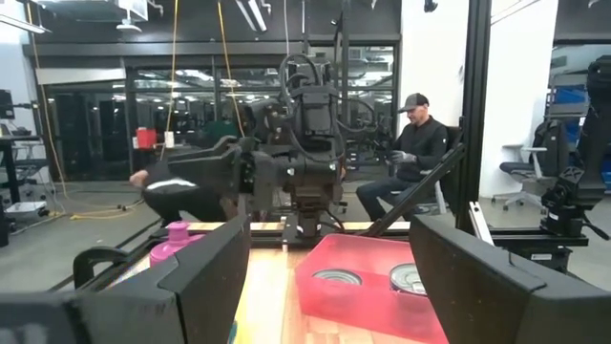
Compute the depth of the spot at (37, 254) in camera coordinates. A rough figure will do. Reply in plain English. Around 2.6 m.
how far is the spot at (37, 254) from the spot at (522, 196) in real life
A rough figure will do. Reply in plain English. My estimate is 4.9 m.
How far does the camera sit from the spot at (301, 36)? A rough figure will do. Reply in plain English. It's about 4.2 m away.
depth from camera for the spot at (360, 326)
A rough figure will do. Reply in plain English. 0.4 m.
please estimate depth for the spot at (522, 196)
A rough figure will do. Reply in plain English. The camera is 3.5 m from the spot at (522, 196).
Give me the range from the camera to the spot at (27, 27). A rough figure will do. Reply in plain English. I'd say 3.8 m.
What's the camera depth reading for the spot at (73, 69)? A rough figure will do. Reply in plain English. About 4.3 m.
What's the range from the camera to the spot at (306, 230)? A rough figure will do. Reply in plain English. Looks like 0.7 m.
